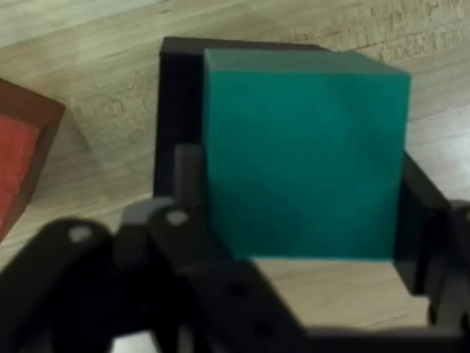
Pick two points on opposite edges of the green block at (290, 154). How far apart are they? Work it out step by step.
Actual size ≈ 4.5 cm
Opposite edges: (206, 152), (402, 157)
Apparent size = √((402 − 206)² + (157 − 152)²) = 196 px
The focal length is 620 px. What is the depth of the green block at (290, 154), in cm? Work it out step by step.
Depth = focal length × actual size / apparent size = 620 × 4.5 / 196 = 14.2 cm
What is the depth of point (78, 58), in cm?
27.1
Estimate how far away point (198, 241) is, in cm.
11.5
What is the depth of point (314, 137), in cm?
14.5
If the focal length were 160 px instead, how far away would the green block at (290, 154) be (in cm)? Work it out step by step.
Depth = focal length × actual size / apparent size = 160 × 4.5 / 196 = 3.7 cm
